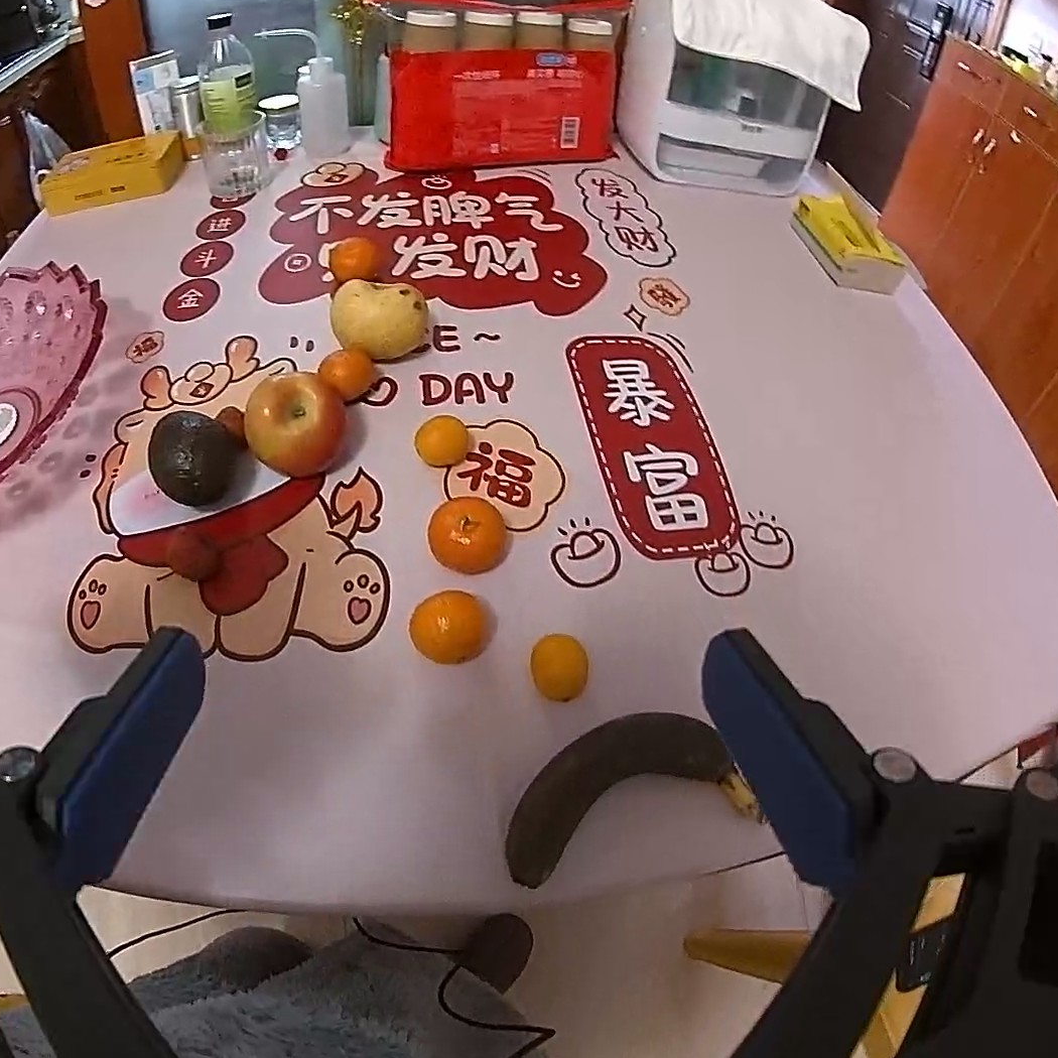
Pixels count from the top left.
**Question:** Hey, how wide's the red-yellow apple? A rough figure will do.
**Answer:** 63 mm

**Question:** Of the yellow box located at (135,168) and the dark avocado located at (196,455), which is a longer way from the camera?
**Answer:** The yellow box

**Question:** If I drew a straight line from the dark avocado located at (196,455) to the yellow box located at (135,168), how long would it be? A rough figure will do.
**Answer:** 495 mm

